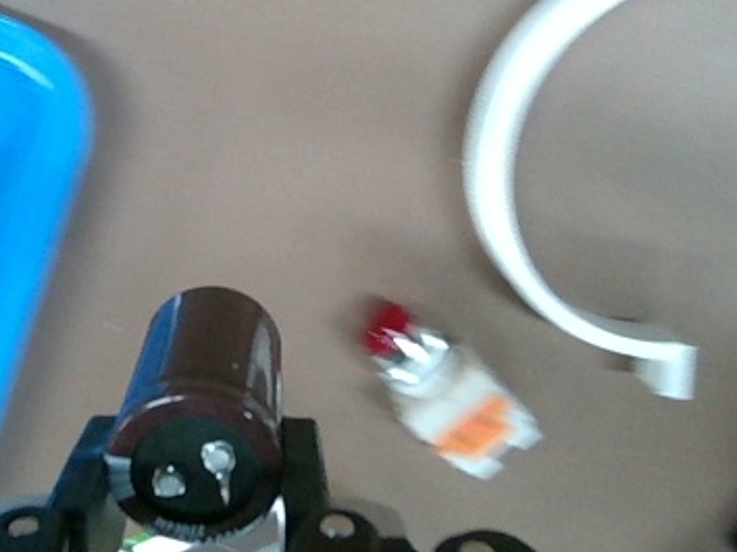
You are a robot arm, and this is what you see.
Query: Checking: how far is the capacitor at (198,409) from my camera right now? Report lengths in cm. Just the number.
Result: 13.1
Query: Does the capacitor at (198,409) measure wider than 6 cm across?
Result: no
